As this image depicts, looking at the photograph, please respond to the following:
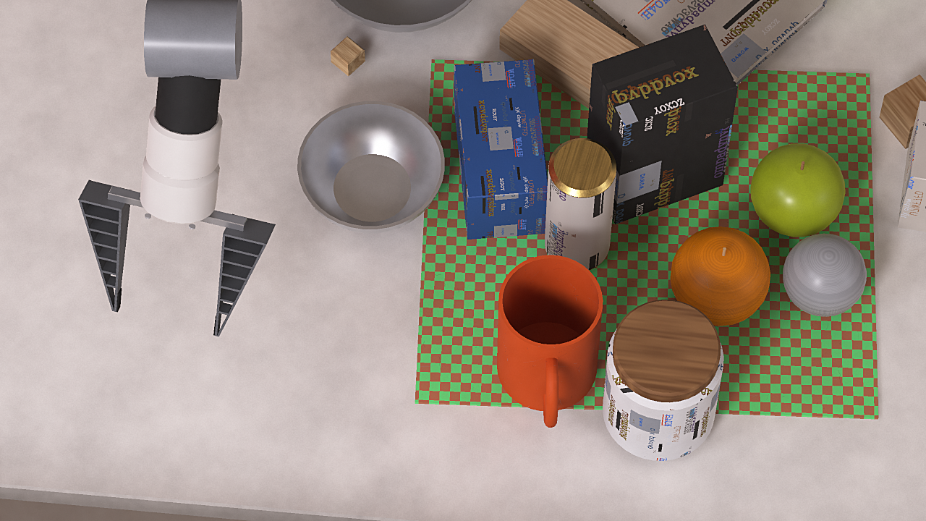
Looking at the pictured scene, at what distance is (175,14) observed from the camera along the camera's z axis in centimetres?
225.6

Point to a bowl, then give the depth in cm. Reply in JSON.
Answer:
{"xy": [371, 166], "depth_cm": 263.2}

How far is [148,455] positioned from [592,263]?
38.9 centimetres

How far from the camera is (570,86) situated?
8.708ft

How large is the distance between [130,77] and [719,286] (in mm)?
538

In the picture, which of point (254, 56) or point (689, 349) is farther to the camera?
point (254, 56)

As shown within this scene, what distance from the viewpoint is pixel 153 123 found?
2.314 meters

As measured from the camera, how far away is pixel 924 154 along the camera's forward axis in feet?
8.359

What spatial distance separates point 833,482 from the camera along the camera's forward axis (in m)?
2.508

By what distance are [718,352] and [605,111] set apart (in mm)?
222

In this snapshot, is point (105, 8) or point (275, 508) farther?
point (105, 8)

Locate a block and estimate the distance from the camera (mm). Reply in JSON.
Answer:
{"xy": [347, 56], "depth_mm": 2666}

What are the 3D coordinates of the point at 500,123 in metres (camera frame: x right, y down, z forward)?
(0.031, -0.111, 2.573)

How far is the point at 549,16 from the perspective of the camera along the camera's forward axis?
2668 millimetres

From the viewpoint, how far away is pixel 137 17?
270.7cm

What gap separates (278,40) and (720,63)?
0.410 metres

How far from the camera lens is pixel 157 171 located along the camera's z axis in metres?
2.329

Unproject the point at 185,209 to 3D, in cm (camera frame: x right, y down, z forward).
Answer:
(-20.4, -3.7, 234.3)
